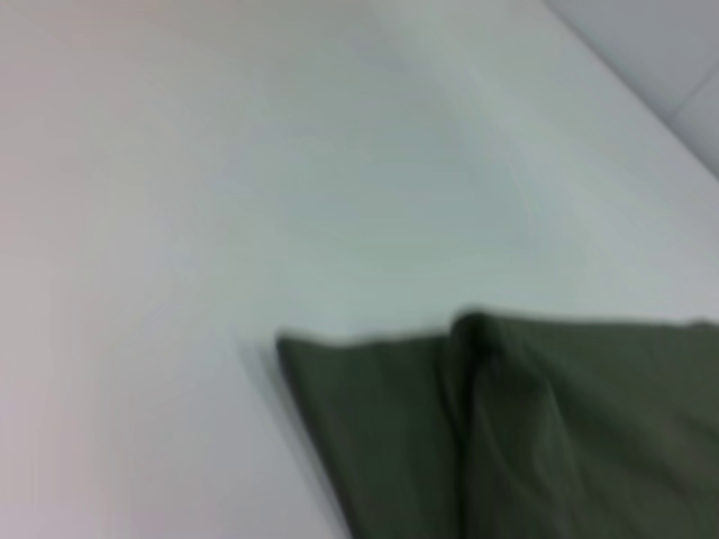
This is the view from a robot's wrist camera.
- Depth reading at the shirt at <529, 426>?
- Close to 0.327 metres.
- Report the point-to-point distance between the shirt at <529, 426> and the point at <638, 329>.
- Estimated: 0.188 metres.
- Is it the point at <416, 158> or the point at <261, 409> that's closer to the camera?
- Should be the point at <261, 409>.
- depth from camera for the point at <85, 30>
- It's roughly 0.392 metres from the lens.
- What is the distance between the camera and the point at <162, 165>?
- Approximately 0.340 metres.
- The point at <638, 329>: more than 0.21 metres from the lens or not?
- yes
